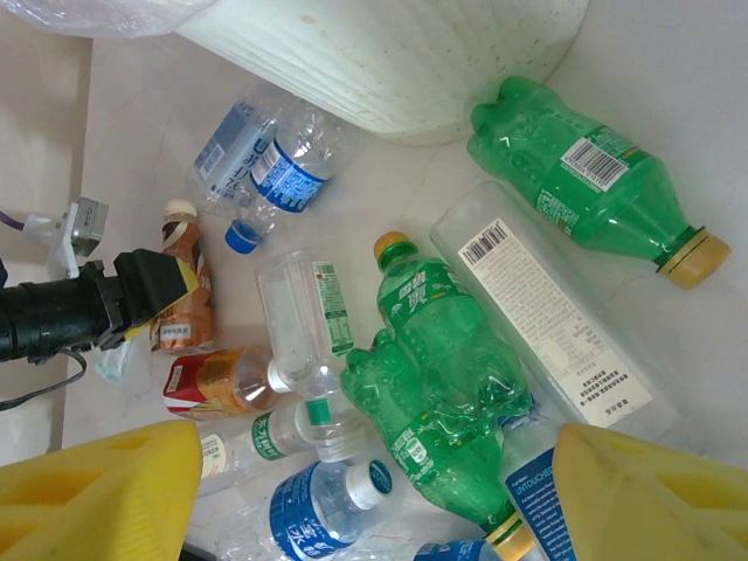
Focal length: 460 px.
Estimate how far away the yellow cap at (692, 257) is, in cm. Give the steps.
True span ≈ 1.8 cm
Opposite edges: (682, 248), (709, 274)
Apparent span = √((709 − 682)² + (274 − 248)²) = 37 px
Depth = focal length × true span / apparent span = 460 × 1.8 / 37 = 22.4 cm
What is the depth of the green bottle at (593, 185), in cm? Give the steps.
True span ≈ 16.2 cm
Opposite edges: (475, 110), (719, 266)
Apparent span = √((719 − 475)² + (266 − 110)²) = 290 px
Depth = focal length × true span / apparent span = 460 × 16.2 / 290 = 25.7 cm
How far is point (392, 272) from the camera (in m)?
0.312
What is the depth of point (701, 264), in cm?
22.9
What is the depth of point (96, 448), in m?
0.077
